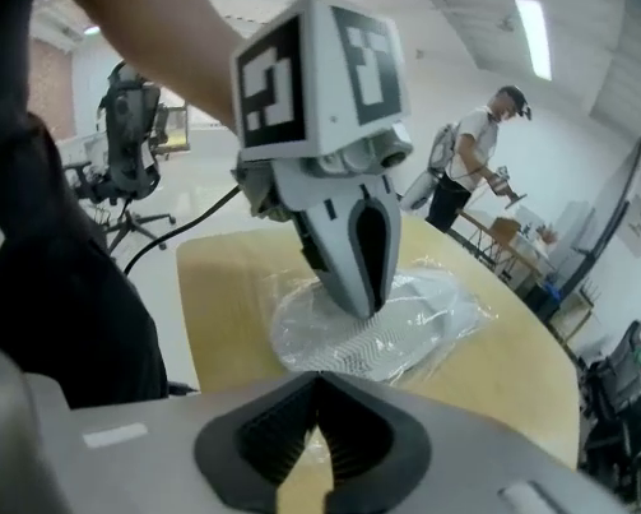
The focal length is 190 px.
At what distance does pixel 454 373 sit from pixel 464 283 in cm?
22.3

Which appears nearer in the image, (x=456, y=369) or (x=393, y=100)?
(x=393, y=100)

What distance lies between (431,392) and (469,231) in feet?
10.288

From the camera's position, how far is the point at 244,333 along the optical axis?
0.153m

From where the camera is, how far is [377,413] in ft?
0.212

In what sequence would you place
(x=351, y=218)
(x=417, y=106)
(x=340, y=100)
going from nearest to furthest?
(x=340, y=100) < (x=351, y=218) < (x=417, y=106)

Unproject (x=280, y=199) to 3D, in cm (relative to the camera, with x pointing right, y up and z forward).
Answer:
(-2.0, 2.9, 9.6)

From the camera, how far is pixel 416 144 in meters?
2.835

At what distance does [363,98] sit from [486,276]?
49.9cm

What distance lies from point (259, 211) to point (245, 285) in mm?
101

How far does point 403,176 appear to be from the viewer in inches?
124.59

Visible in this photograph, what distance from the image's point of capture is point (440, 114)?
238.6 centimetres

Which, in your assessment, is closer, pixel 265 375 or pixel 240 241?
pixel 265 375

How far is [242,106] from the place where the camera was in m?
0.082

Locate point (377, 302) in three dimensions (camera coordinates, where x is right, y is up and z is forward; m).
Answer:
(0.049, -0.039, 0.157)

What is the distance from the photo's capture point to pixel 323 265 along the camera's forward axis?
0.129 metres

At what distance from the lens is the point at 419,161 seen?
286.0 centimetres

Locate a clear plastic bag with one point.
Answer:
(458, 304)
